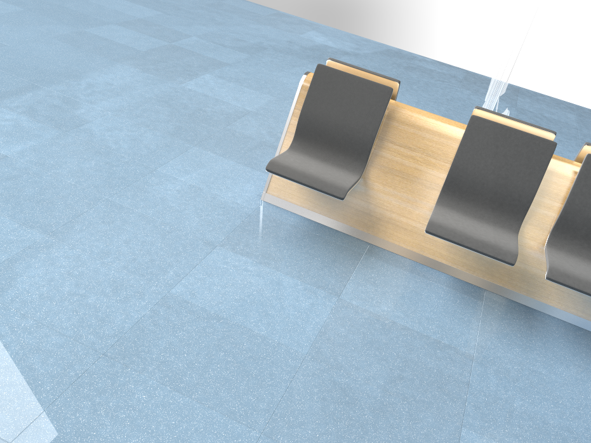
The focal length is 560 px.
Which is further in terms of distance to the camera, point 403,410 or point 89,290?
point 89,290

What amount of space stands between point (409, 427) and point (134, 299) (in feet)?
4.47

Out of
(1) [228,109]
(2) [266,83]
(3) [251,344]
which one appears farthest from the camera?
(2) [266,83]

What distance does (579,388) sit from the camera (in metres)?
2.79

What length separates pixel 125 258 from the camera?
2894mm

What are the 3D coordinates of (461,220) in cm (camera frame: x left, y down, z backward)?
(-94, -1, -319)

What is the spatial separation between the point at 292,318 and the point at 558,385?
135 cm

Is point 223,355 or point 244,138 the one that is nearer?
point 223,355

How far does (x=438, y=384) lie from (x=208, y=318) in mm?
1118

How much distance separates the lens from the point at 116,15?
21.4 ft

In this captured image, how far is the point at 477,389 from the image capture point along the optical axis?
264cm

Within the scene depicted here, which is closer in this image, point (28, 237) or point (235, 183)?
point (28, 237)

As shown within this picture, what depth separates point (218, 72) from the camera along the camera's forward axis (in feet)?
18.5

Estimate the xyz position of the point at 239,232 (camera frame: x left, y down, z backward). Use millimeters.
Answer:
(332, 65, -3313)

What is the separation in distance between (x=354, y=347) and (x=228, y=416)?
0.75 meters

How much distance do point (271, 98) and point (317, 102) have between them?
6.41 ft

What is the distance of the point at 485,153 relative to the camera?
3.21 meters

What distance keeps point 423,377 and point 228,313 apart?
3.17ft

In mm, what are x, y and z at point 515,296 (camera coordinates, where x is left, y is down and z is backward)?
(-1295, 440, -3317)

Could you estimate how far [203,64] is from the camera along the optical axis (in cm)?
573

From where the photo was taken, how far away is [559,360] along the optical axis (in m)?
2.95

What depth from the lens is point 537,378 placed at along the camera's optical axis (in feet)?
9.16

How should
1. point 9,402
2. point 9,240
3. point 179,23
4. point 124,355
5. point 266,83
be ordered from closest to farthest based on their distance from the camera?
point 9,402
point 124,355
point 9,240
point 266,83
point 179,23
